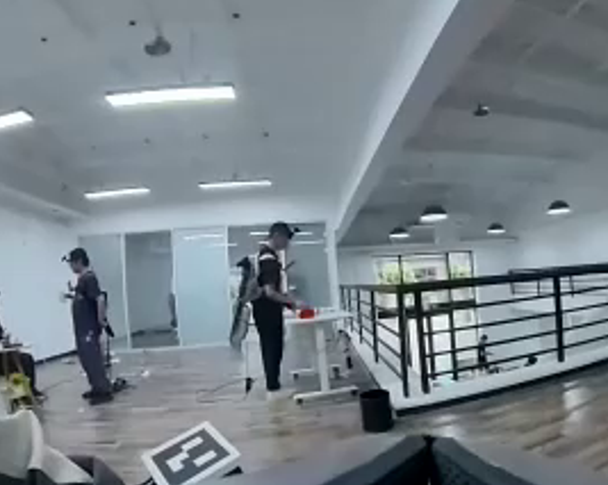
If I'm looking through this camera, how far away is the surface at (413, 231)? (in feet) Round it. Just the number.

17

From the camera, how far is the surface at (338, 28)? (in feet) Round it. Just the number.

10

distance camera the surface at (351, 12)
(in feet) Round it. Just the number.

9

